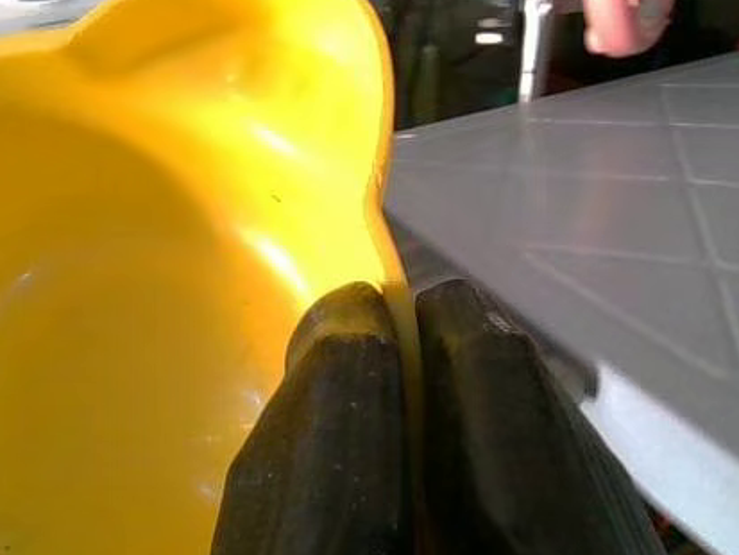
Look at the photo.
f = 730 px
How far does the spot at pixel column 671, row 145 sit from the yellow bowl at column 58, row 328? (Unit: cm) Format: JSON -> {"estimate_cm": 47.1}
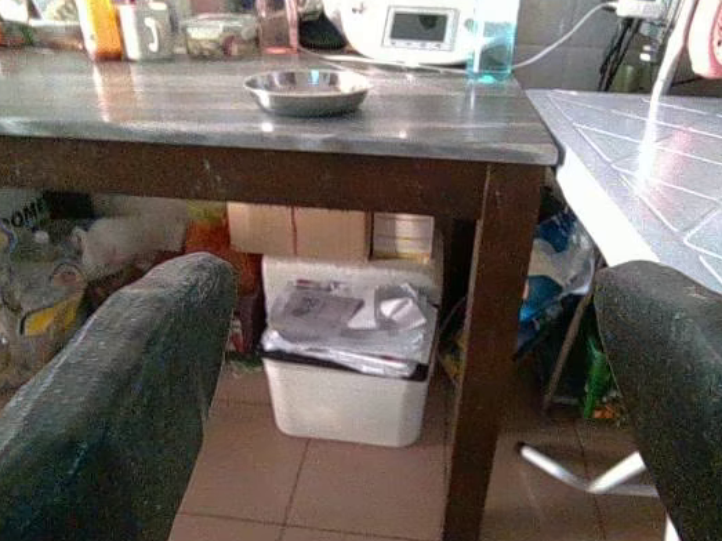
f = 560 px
How far does the wooden table leg at column 482, row 347 sit from the spot at pixel column 318, row 236? (Unit: cm) Format: JSON -> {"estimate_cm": 56.1}
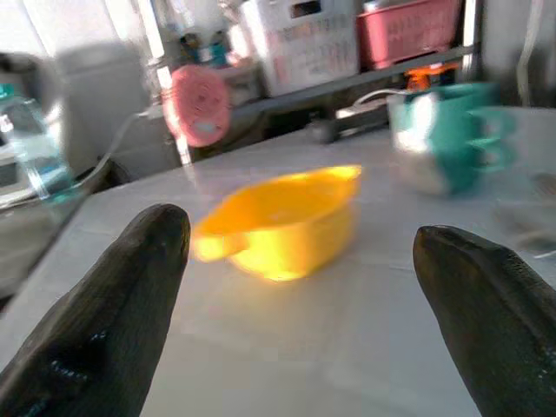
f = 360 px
How far does the spot at pixel column 513, row 307 sit from the spot at pixel column 287, row 392? (Unit: cm) Format: JSON -> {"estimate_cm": 15.8}
